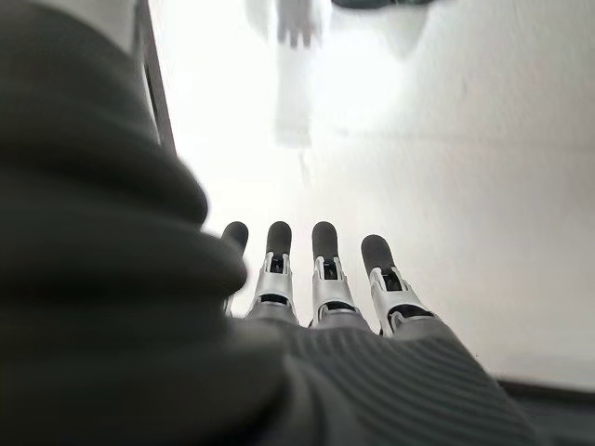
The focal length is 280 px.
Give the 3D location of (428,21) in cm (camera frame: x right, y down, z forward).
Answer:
(26.1, -34.5, 46.3)

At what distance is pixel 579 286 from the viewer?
69.6 centimetres

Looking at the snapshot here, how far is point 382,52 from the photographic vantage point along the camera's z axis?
1.640 ft

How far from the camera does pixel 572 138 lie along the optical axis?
51.4 centimetres

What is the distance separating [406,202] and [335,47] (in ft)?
1.202

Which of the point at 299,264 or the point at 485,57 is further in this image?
the point at 299,264

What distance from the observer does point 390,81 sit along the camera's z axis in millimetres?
522

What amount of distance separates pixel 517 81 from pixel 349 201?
0.371 meters

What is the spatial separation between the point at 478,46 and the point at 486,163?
0.738 feet

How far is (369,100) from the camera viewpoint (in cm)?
54.6

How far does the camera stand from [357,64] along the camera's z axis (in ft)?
1.694

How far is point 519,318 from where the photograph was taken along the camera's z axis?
79.1 cm

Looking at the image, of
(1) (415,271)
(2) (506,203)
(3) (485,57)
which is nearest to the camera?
(3) (485,57)

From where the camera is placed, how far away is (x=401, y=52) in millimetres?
495

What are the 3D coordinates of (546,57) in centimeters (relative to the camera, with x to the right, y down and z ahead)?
(46.4, -28.8, 45.4)

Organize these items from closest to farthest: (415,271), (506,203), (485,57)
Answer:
(485,57), (506,203), (415,271)

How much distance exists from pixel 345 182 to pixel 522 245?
1.507 feet

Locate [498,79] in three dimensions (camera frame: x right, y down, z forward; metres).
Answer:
(0.402, -0.262, 0.488)

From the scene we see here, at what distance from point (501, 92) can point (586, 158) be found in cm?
23.2

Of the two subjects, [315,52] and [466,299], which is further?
[466,299]

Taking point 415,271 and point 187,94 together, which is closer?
point 187,94

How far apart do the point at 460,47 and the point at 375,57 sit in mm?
141

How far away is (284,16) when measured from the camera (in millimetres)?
494
